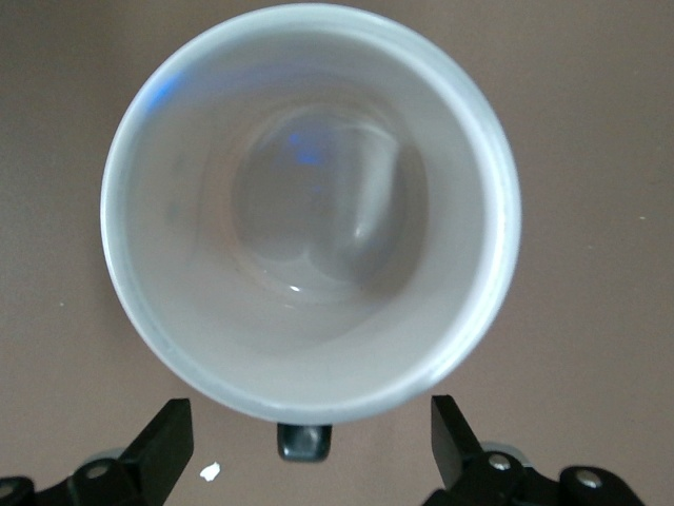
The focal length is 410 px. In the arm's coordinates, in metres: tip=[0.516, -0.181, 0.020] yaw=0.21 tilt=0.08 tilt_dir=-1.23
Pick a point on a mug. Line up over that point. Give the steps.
Mug: pixel (310, 210)
Spot straight below the gripper: (315, 371)
Error right in the image ≈ 0.000 m
Error up in the image ≈ 0.075 m
Image right, in the arm's axes = (cos(yaw), sin(yaw)) = (cos(0.21), sin(0.21)) = (0.978, 0.208)
Image up, in the arm's axes = (-sin(yaw), cos(yaw)) = (-0.208, 0.978)
Move = error right * image right + error up * image up = 0.000 * (0.978, 0.208) + 0.075 * (-0.208, 0.978) = (-0.016, 0.073) m
Target = tip + move = (0.516, -0.181) + (-0.016, 0.073) = (0.500, -0.108) m
Length of the move = sqrt((-0.016)^2 + 0.073^2) = 0.075 m
Lined up before moving (within 0.02 m)? 0.075 >= 0.02, so no
